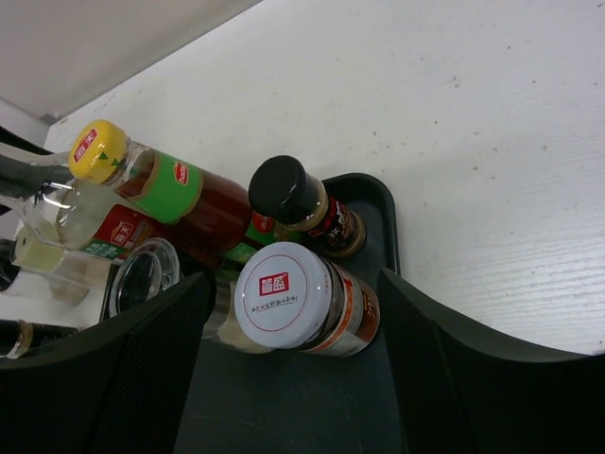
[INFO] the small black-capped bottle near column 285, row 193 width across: 3.6 cm.
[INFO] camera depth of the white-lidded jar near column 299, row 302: 20.4 cm.
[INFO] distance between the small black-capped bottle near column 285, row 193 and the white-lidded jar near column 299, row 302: 6.5 cm.
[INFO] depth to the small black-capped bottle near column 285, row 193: 22.3 cm.
